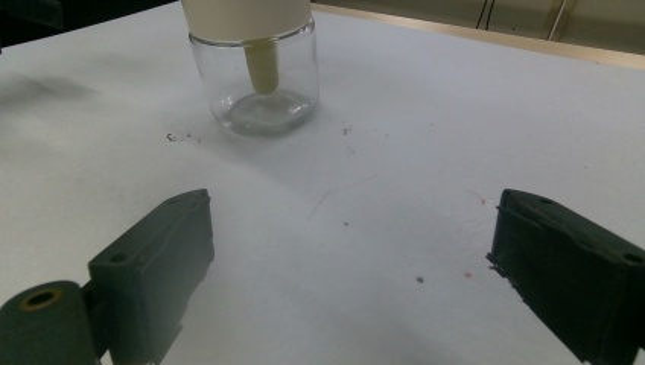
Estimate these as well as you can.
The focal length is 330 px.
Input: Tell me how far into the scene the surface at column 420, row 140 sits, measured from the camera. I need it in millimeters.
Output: Approx. 227 millimetres
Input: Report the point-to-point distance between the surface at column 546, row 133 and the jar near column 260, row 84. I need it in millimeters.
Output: Approx. 196 millimetres
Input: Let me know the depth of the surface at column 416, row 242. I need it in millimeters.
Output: Approx. 165 millimetres
